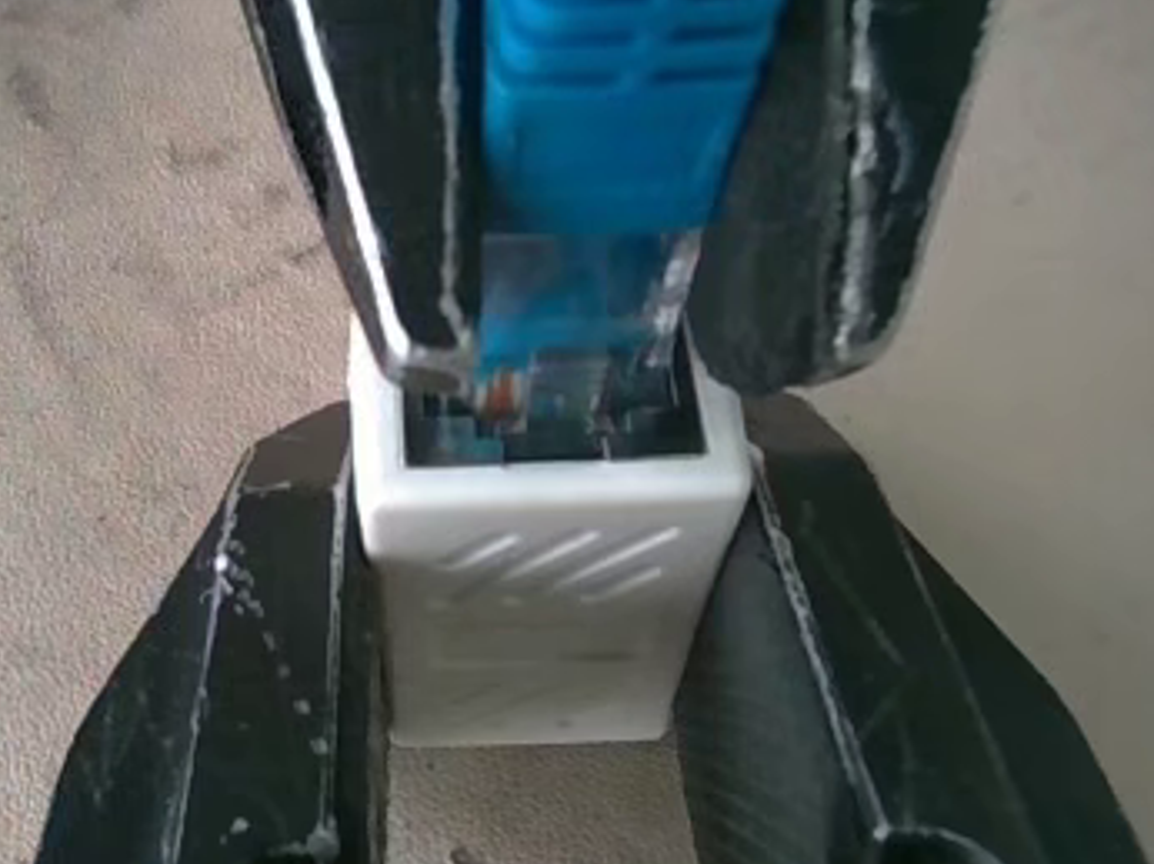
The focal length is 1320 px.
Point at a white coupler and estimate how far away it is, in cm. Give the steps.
Position in the image: (535, 572)
Edges: (361, 533), (728, 533)
Size in pixels = 728 - 361 = 367 px
Real size ~ 2.3 cm
Depth = focal length * real size / size in pixels = 1320 * 2.3 / 367 = 8.3 cm
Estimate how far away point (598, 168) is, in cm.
6.3
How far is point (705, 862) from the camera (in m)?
0.080
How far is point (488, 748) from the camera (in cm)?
8.9
